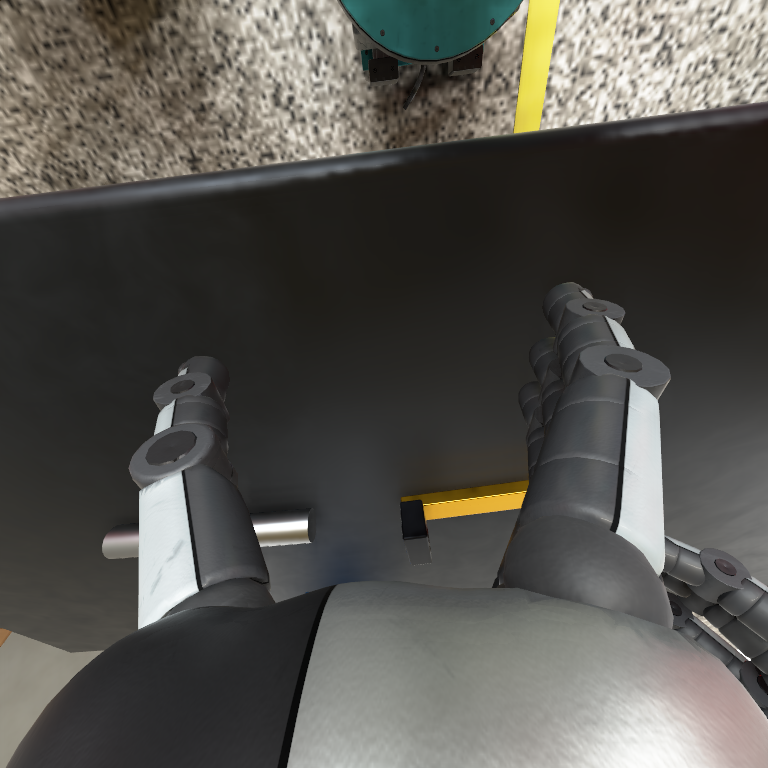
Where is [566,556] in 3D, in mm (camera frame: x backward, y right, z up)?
(-38, 23, -21)

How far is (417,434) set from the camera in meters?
0.35

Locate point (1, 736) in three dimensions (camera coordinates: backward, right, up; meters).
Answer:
(-2.051, -2.562, -2.361)

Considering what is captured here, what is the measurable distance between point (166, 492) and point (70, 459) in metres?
0.43

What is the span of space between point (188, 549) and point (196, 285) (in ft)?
0.78

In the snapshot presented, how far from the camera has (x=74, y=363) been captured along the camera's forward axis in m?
0.28

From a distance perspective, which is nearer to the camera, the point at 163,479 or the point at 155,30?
the point at 163,479

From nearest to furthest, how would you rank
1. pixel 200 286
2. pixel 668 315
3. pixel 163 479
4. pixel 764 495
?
pixel 163 479, pixel 200 286, pixel 668 315, pixel 764 495

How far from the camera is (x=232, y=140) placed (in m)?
0.85

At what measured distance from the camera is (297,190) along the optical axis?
20.5cm

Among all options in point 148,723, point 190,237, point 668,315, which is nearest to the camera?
point 148,723

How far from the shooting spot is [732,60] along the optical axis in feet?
2.56

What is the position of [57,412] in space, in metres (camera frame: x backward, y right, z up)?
(-0.315, -0.336, -0.029)

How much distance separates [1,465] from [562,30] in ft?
4.44

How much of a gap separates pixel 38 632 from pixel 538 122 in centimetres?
179.6

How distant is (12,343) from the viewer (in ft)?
0.87

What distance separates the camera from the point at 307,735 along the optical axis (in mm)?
23

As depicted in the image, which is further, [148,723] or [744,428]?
[744,428]

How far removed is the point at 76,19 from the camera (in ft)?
2.32

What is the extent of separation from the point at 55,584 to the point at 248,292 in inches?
28.98

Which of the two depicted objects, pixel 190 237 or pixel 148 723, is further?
pixel 190 237

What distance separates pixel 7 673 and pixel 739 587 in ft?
12.76

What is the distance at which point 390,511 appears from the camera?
0.45 metres
